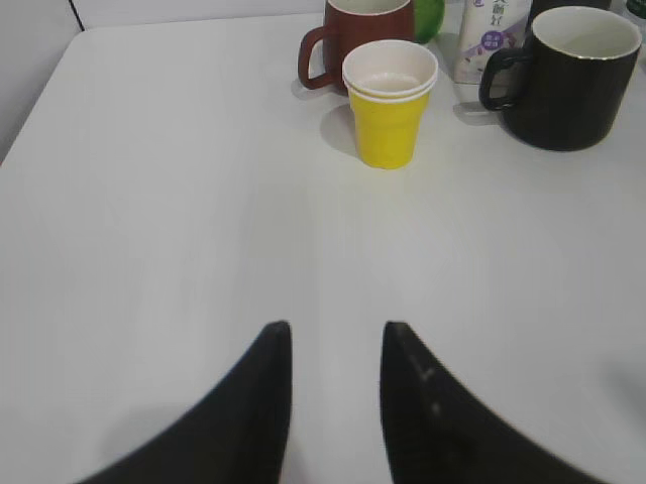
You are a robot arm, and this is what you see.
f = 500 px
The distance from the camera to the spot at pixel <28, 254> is 14.8 inches.
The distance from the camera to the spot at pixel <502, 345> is 12.0 inches.
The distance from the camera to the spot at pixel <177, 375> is 12.0 inches.
